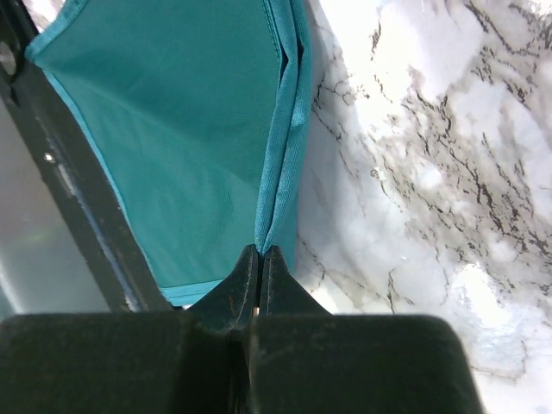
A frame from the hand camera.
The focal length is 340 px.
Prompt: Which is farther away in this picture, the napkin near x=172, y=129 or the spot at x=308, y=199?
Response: The napkin near x=172, y=129 is deeper.

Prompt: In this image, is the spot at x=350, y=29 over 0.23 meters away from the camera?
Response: Nope.

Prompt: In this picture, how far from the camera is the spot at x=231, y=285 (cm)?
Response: Approximately 9.8 centimeters.

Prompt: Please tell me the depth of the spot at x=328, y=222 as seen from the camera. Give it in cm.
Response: Depth: 18.1 centimeters.

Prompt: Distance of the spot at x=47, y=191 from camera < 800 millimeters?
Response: Yep.

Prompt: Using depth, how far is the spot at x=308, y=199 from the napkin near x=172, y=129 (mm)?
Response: Around 106 millimeters.

